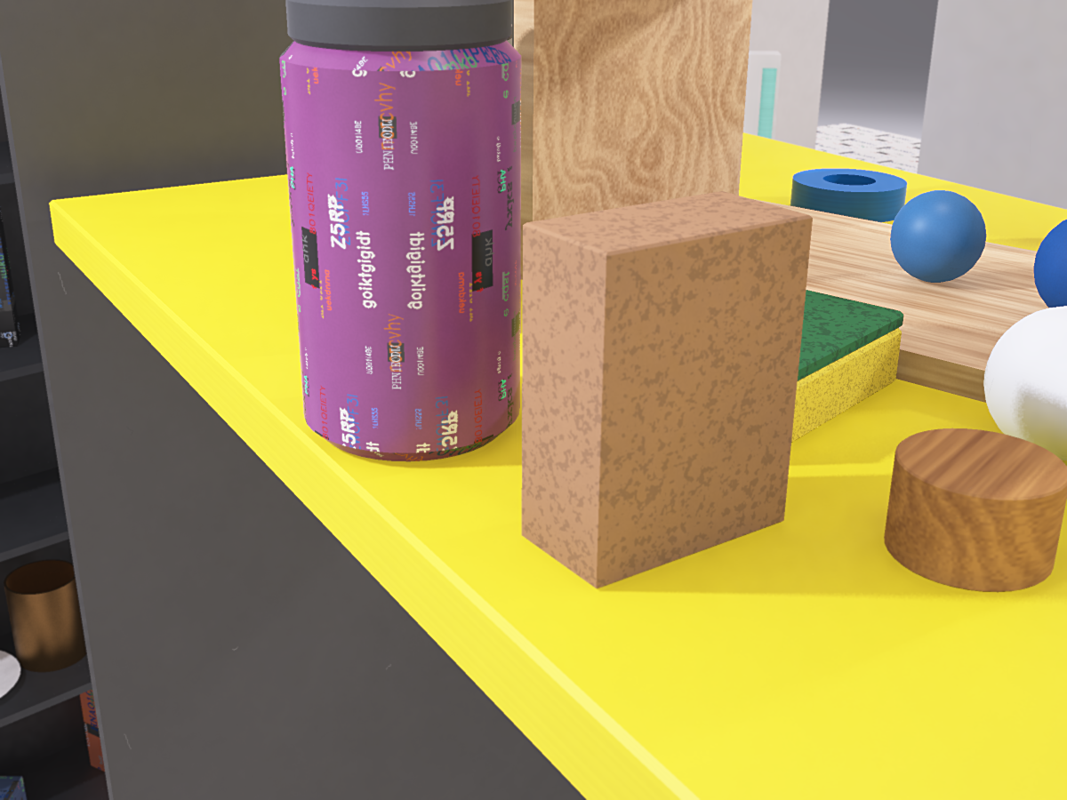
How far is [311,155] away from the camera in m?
0.39

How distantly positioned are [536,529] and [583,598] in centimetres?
3.2

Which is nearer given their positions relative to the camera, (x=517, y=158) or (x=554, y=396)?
(x=554, y=396)

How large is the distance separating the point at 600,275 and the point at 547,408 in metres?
0.05

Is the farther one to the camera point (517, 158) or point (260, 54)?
point (260, 54)

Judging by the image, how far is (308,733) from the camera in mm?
1072

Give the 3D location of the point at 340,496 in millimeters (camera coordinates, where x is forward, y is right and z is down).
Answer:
(422, -66, 33)

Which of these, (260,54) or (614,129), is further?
(260,54)

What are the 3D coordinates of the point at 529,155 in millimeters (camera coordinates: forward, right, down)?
(600, -2, -119)

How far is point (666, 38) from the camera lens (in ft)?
2.15

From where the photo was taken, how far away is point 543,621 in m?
0.33

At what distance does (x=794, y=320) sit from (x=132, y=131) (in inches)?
23.76

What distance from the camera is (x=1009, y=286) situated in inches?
22.78

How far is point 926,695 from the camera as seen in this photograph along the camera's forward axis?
30.3 centimetres

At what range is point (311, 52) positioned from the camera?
38.1 cm

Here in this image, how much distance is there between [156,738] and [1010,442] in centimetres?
80.9

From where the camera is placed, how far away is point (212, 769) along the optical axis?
3.384 feet
